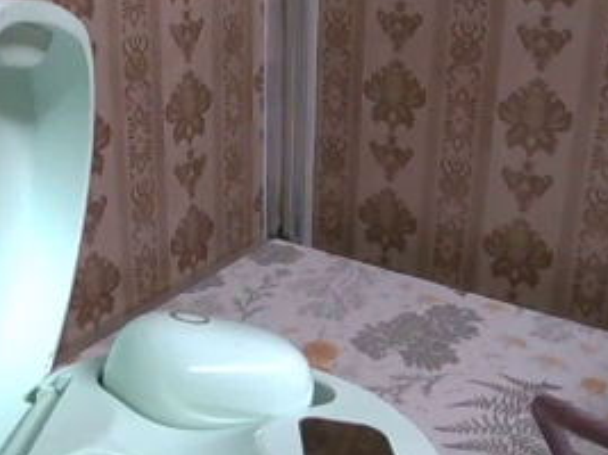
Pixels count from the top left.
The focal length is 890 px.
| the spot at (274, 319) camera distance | 0.790 m |
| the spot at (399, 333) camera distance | 0.776 m |
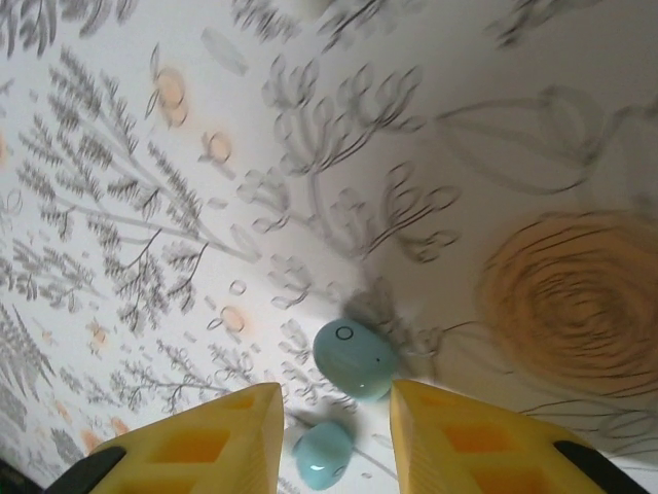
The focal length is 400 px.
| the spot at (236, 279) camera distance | 0.120 m |
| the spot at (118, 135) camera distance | 0.121 m |
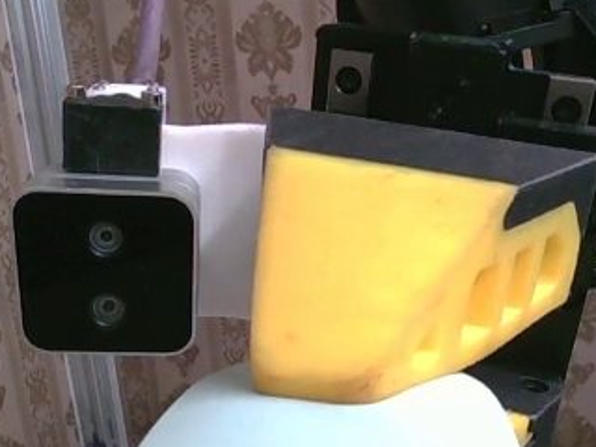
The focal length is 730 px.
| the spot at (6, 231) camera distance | 0.761 m |
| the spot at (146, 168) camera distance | 0.166 m |
